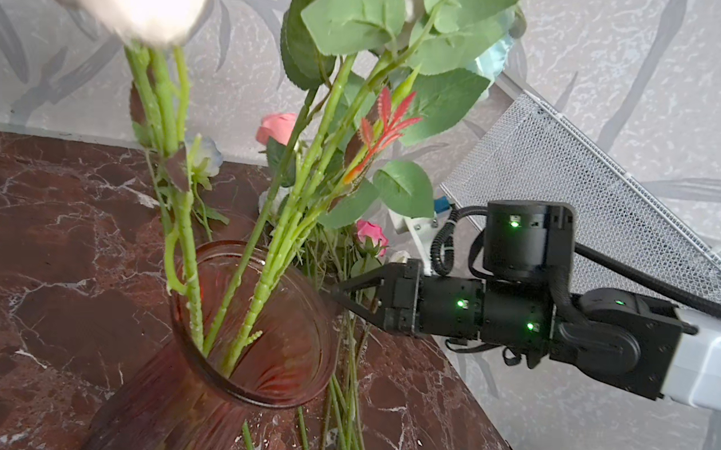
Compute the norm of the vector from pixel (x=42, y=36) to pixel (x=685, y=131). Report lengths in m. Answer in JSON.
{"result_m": 0.846}
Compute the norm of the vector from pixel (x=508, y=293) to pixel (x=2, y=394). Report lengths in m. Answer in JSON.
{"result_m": 0.426}
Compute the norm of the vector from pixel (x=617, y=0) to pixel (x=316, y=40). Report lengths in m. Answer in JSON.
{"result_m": 0.695}
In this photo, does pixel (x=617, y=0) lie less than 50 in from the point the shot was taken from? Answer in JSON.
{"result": true}
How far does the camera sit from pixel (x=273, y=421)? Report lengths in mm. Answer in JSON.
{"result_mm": 402}
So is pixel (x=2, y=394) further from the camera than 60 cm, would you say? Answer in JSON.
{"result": false}
